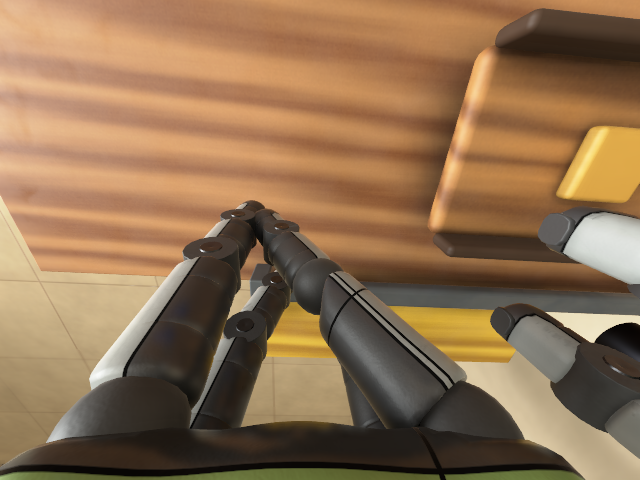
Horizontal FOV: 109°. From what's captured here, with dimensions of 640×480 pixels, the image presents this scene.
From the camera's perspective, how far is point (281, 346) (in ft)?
0.905

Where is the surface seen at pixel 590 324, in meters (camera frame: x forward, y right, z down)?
(0.804, 0.957, 0.299)

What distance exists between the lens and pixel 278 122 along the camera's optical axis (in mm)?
190

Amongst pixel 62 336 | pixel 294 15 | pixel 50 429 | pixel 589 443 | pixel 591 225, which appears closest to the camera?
pixel 591 225

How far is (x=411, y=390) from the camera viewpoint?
0.139 ft

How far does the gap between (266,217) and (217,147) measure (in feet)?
0.420

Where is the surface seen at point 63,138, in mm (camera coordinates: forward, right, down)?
(191, -215, -85)

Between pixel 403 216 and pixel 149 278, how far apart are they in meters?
1.398

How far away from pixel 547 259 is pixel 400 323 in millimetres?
191

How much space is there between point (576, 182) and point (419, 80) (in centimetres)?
13.6

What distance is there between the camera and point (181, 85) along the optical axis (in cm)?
17.7

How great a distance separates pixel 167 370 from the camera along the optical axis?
0.136 ft

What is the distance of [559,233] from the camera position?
0.217 feet

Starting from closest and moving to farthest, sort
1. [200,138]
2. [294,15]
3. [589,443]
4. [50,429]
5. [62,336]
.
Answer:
1. [294,15]
2. [200,138]
3. [589,443]
4. [62,336]
5. [50,429]

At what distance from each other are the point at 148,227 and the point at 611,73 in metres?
0.377

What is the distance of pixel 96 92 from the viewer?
17.7cm

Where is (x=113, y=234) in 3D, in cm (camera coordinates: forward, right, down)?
(22.9, -20.8, -0.6)

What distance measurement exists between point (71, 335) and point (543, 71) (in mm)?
2137

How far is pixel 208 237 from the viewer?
85 millimetres

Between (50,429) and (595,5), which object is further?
(50,429)

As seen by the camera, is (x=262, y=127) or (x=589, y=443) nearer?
(x=262, y=127)

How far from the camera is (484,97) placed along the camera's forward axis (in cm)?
14.8

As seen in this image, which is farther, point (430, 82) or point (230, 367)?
point (430, 82)
